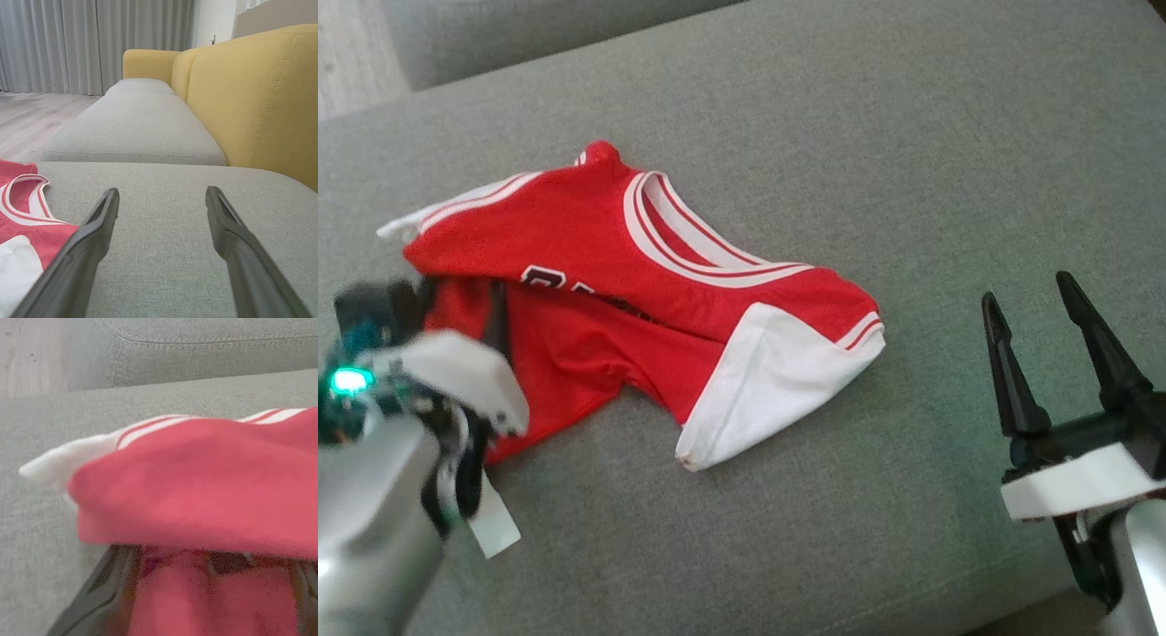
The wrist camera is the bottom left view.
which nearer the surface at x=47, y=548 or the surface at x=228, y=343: the surface at x=47, y=548
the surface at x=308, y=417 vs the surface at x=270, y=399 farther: the surface at x=270, y=399
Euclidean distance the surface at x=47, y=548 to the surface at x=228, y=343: 0.335 m
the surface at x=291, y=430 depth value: 0.134 m
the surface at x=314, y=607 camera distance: 0.076 m
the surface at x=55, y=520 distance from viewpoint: 0.174 m
